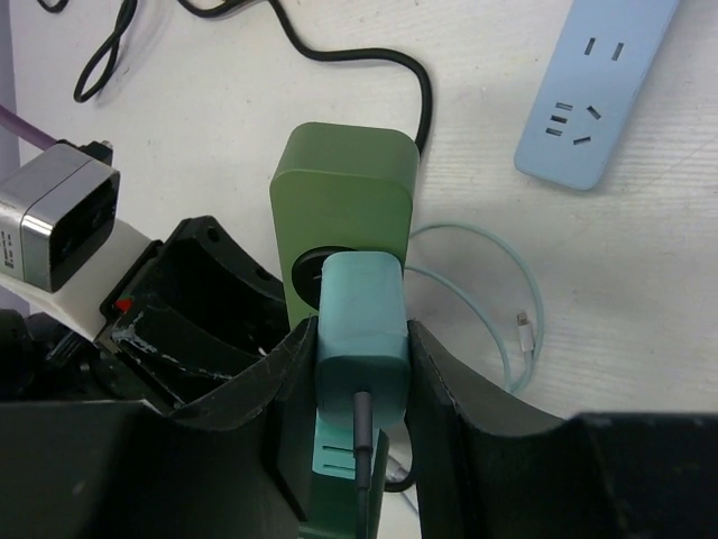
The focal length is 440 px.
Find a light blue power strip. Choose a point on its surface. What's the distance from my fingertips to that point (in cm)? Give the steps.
Where the fingertips would meet: pixel (363, 329), depth ≈ 14.9 cm
Light blue power strip: pixel (595, 94), depth ≈ 21.0 cm
Ahead = object depth - fingertip depth = 21.0 - 14.9 = 6.1 cm
Right of the fingertips ≈ 11.1 cm
Down from the fingertips ≈ -10.5 cm
Straight-line distance = sqrt(ahead^2 + right^2 + down^2) = sqrt(6.1^2 + 11.1^2 + (-10.5)^2) = 16.5 cm
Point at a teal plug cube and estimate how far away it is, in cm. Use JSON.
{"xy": [359, 320], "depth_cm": 12.8}
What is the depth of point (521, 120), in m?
0.258
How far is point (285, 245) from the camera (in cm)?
15.3
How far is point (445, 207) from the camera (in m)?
0.289
